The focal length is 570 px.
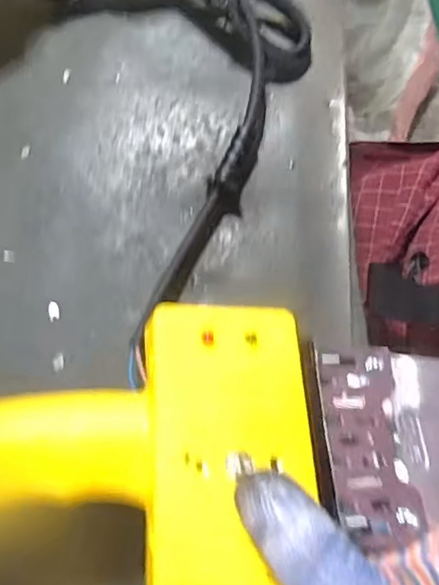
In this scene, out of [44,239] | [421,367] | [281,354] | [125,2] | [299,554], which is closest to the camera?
[299,554]

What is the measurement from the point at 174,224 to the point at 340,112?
111 millimetres

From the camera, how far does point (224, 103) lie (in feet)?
1.03

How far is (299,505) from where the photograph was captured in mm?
193

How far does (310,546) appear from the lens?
186 mm

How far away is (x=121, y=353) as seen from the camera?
0.937ft

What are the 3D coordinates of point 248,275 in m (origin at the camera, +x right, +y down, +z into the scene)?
(0.015, -0.010, 0.290)

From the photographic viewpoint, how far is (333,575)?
184 millimetres

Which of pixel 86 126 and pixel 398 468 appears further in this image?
pixel 86 126

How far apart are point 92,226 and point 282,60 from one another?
142mm

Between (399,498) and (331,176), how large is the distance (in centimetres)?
15.7

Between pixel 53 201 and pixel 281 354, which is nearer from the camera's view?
pixel 281 354

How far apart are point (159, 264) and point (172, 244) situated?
12mm

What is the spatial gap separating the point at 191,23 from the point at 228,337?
0.21 m

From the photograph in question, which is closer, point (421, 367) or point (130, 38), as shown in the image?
point (421, 367)

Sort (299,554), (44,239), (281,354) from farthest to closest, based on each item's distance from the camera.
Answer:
(44,239)
(281,354)
(299,554)

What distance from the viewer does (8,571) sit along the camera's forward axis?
10.51 inches

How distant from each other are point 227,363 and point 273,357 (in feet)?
0.06

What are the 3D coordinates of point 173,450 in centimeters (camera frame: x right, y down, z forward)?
(-1.6, 5.4, 20.8)

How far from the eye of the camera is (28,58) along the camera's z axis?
0.33 meters

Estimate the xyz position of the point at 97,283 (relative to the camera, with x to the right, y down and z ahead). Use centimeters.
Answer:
(-6.3, -0.6, 29.7)

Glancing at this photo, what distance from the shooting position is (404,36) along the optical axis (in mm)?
1086

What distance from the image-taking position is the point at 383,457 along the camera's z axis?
9.56 inches
